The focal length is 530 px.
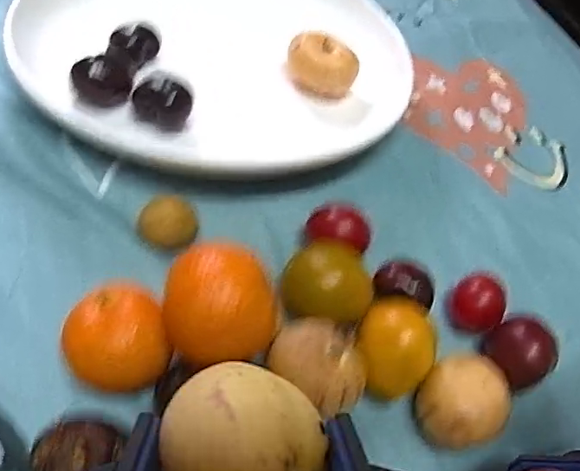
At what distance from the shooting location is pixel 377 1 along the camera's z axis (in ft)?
1.424

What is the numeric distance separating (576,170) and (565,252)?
94 millimetres

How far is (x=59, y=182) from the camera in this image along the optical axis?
24.6 cm

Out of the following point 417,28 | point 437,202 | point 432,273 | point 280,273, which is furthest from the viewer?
point 417,28

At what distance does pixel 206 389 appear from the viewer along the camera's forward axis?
0.337 ft

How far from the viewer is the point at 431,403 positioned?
0.217 meters

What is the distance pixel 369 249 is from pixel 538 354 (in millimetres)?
103

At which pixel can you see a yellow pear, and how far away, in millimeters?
[242,456], 94 millimeters

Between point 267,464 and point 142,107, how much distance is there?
21.3cm

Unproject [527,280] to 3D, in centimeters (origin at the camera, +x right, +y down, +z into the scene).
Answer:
(14.5, 2.4, 30.0)

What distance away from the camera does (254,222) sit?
26.6 centimetres

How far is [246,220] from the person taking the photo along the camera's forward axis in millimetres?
266

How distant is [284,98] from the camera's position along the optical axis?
319 millimetres

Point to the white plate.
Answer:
[225, 149]

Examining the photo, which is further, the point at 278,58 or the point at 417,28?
the point at 417,28

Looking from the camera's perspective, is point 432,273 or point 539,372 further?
point 432,273

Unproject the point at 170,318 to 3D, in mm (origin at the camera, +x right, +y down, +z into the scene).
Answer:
(-41, 28, 180)

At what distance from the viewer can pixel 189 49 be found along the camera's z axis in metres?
0.324

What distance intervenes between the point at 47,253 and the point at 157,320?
7.6 cm
